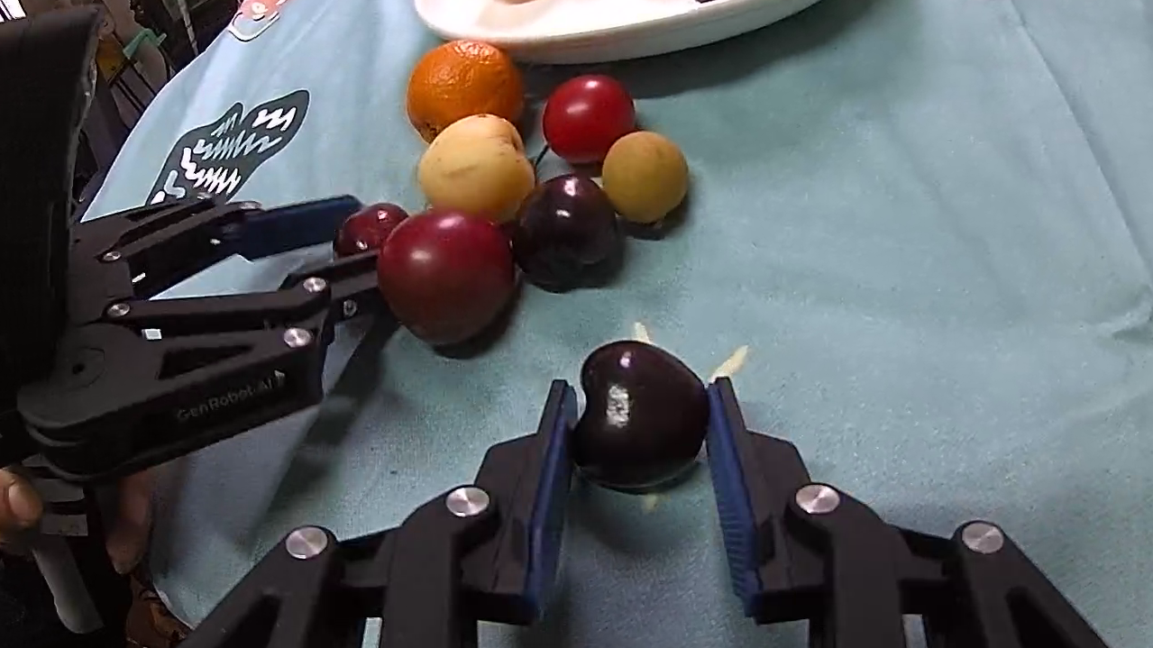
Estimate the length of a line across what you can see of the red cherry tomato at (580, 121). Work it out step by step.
Physical span ~ 3.1 cm
Endpoints: (552, 148), (620, 85)
Span in the image = sqrt((620 - 552)**2 + (148 - 85)**2) = 93 px
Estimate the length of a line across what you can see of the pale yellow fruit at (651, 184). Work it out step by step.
Physical span ~ 2.6 cm
Endpoints: (621, 139), (670, 212)
Span in the image = sqrt((670 - 621)**2 + (212 - 139)**2) = 88 px
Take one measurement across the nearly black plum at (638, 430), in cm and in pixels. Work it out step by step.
Physical span ~ 3.2 cm
Endpoints: (630, 490), (651, 345)
Span in the image = sqrt((651 - 630)**2 + (490 - 345)**2) = 147 px
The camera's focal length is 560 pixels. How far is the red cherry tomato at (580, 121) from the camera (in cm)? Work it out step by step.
Distance from the camera = focal length * physical span / span in the image = 560 * 3.1 / 93 = 18.7 cm
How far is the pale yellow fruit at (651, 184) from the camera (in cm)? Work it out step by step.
Distance from the camera = focal length * physical span / span in the image = 560 * 2.6 / 88 = 16.5 cm
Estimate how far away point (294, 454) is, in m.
0.14
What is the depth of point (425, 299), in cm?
14.2
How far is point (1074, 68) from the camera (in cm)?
16.6
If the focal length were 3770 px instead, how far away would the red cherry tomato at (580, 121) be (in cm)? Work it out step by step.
Distance from the camera = focal length * physical span / span in the image = 3770 * 3.1 / 93 = 125.7 cm
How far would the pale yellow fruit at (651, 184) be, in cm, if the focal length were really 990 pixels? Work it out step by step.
Distance from the camera = focal length * physical span / span in the image = 990 * 2.6 / 88 = 29.2 cm
